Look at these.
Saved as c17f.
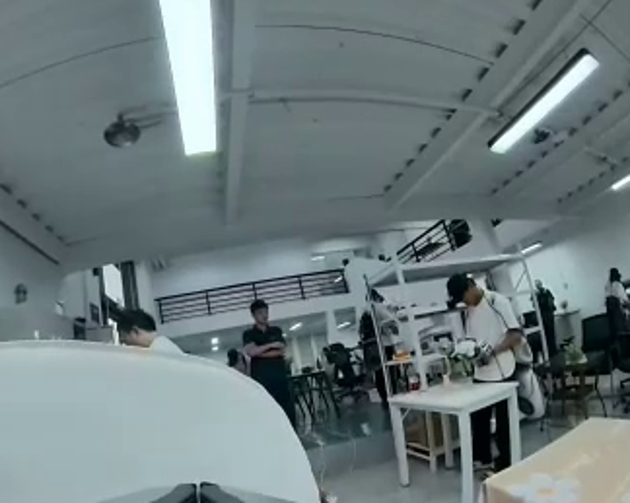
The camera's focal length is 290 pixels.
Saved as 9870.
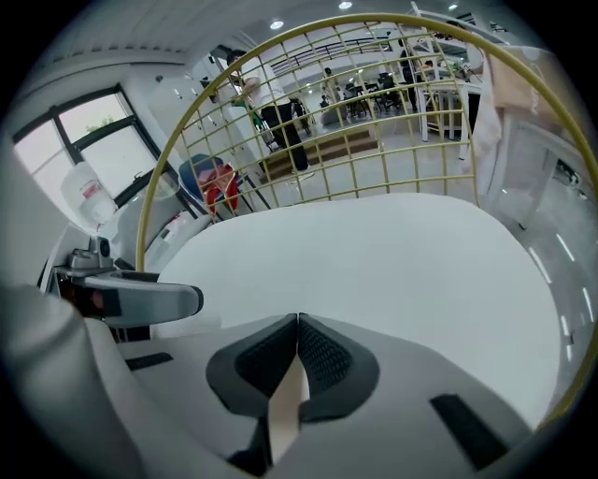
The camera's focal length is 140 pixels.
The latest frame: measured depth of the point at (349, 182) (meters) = 1.2
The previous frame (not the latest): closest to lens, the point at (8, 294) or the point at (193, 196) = point at (8, 294)
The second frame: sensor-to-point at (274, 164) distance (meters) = 2.1
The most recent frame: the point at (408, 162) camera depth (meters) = 1.0
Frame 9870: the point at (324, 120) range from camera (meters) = 2.8
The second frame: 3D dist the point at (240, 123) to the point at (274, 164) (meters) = 0.8
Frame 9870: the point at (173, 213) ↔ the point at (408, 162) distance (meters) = 2.0
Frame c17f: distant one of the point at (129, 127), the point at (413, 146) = point at (413, 146)
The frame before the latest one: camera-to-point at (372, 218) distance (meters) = 3.6
